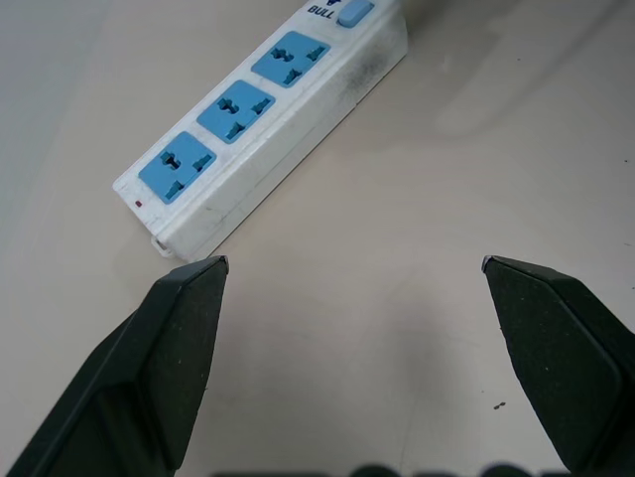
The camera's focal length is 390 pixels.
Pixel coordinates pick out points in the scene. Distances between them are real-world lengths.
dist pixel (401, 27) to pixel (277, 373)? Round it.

~0.18m

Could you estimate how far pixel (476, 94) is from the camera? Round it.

~0.20m

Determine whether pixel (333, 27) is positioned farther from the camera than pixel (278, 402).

yes

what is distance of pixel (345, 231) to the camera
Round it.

~0.19m

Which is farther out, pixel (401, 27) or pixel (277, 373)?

pixel (401, 27)

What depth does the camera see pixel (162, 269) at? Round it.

~0.20m

